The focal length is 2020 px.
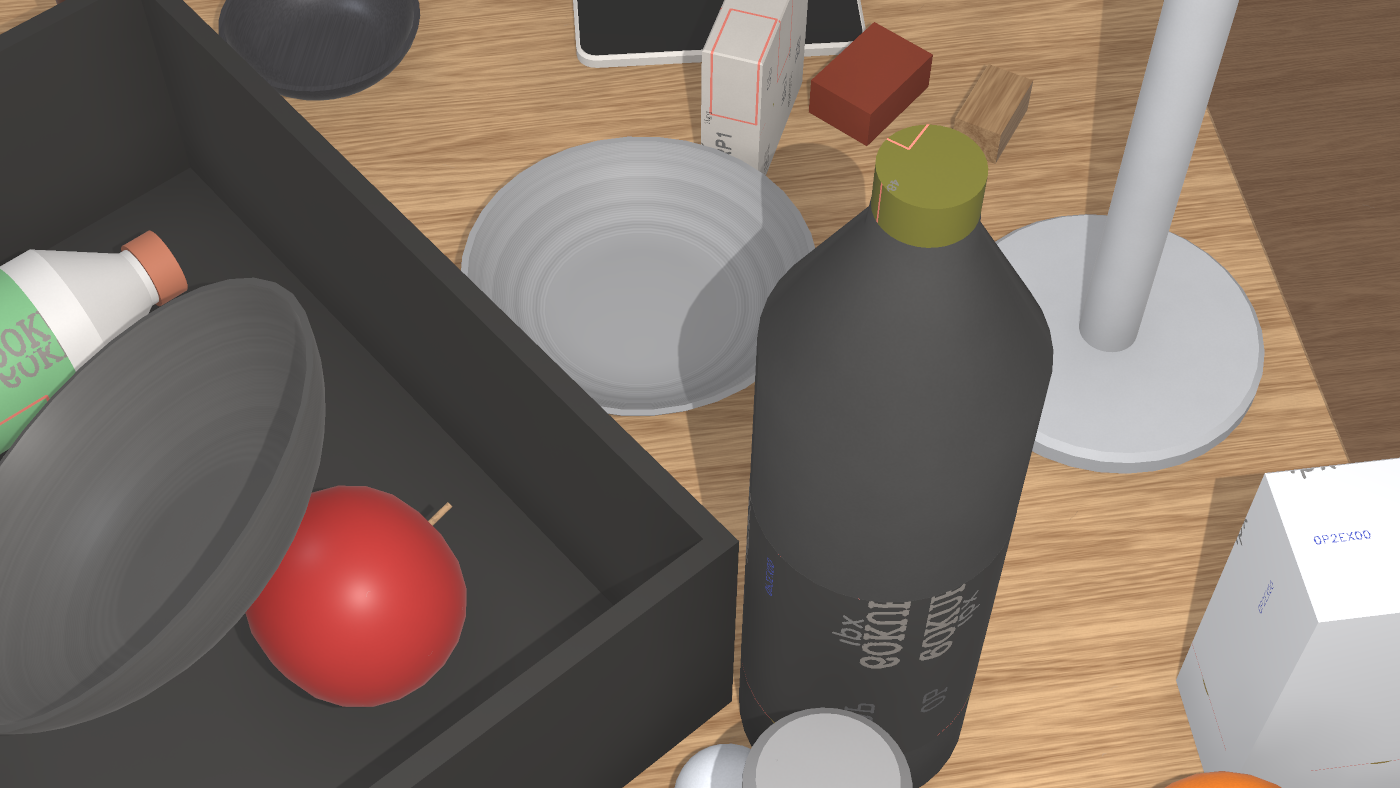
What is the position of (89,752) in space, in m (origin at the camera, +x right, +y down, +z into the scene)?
(-0.233, 0.137, 0.772)

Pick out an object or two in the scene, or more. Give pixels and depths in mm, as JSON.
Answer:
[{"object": "bowl", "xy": [639, 267], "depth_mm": 911}]

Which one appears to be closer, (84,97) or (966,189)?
(966,189)

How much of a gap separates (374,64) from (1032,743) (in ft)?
1.504

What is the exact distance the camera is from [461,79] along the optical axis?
984 mm

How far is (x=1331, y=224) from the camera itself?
209.3 cm

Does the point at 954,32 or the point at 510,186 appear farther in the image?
the point at 954,32

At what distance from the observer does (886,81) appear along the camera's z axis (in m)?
0.955

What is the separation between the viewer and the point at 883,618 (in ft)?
2.124

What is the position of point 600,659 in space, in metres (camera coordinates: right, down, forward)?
(-0.033, 0.089, 0.676)

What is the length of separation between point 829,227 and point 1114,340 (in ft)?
0.475

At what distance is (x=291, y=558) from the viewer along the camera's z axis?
2.353ft

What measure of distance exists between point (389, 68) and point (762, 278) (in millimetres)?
209

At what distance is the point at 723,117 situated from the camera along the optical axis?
0.902 metres

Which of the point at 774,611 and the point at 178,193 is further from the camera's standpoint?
the point at 178,193

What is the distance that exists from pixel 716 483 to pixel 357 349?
0.171 meters

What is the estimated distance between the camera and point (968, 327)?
1.837ft

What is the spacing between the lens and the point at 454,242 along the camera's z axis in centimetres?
92.4
